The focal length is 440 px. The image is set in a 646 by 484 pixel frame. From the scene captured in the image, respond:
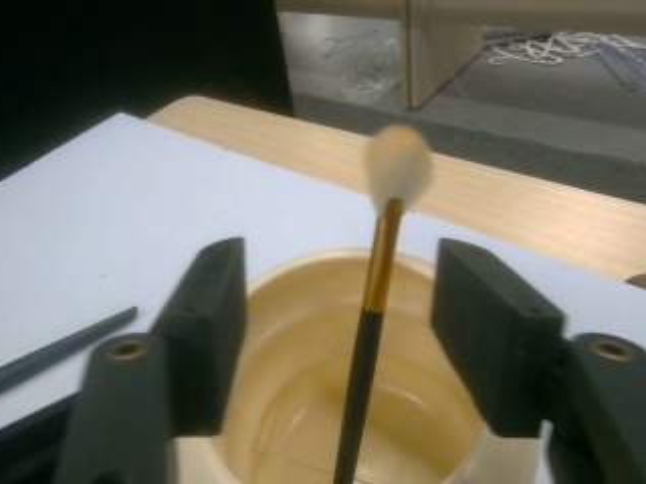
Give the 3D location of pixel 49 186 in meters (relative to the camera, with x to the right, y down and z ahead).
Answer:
(-0.267, -0.054, 0.412)

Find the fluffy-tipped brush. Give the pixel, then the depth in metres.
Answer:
(368, 333), 0.139 metres

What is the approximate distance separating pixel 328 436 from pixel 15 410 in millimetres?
185

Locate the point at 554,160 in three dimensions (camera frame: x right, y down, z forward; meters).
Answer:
(0.706, -0.251, 1.378)

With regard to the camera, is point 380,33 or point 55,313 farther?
point 380,33

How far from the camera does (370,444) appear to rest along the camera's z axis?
19.3 cm

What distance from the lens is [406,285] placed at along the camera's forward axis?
0.148 metres

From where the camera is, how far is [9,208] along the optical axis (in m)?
0.392

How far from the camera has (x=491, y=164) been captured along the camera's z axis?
1405 mm

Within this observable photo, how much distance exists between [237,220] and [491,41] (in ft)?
6.847

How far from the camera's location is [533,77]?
1.754 m

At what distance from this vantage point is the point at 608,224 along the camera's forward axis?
0.303m

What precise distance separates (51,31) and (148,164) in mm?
510

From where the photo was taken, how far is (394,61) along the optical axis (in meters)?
2.033

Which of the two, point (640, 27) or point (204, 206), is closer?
point (204, 206)

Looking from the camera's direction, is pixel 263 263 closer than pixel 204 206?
Yes

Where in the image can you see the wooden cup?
[277, 424]

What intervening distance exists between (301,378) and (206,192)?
0.753 ft

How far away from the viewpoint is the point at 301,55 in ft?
7.442
